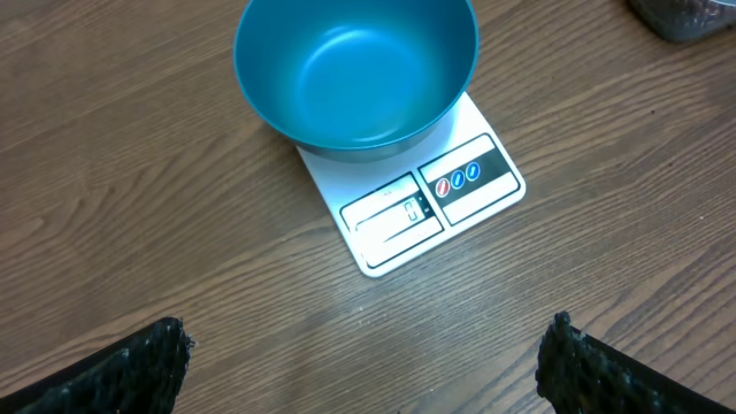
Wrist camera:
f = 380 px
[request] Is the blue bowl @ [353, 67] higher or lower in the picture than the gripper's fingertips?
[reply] higher
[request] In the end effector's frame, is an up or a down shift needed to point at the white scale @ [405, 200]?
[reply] down
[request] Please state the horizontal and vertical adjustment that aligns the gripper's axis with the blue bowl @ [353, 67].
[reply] 1.3 cm to the left / 4.0 cm up
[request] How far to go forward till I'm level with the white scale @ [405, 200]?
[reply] ~20.5 cm
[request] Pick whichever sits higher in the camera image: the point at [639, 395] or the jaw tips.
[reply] the jaw tips
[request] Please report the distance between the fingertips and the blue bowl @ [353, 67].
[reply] ~27.0 cm
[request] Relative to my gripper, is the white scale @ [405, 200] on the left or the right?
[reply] right
